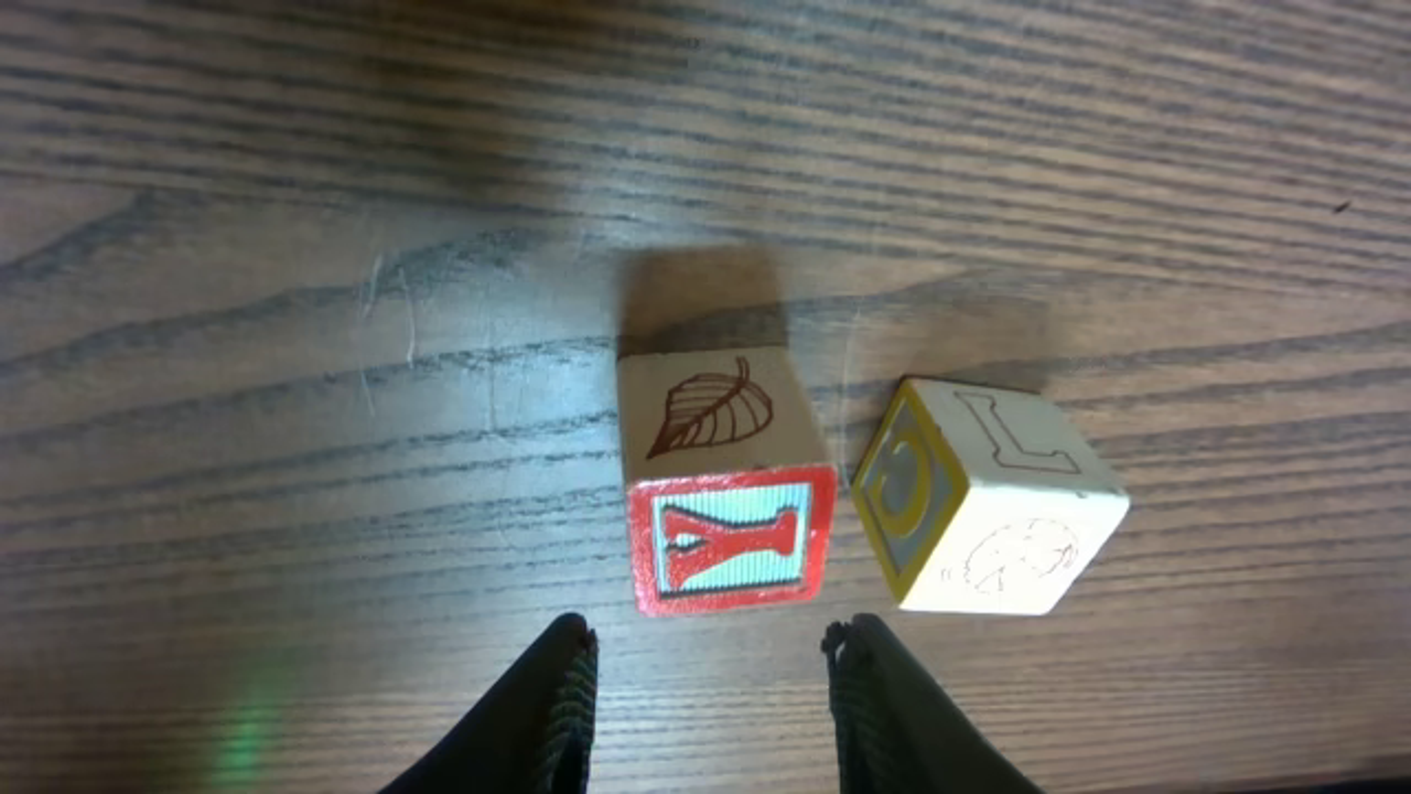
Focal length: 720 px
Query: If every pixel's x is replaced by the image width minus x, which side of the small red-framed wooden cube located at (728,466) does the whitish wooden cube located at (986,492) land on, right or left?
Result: Left
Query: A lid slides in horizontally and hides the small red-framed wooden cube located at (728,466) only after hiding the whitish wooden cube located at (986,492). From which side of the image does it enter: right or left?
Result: Right
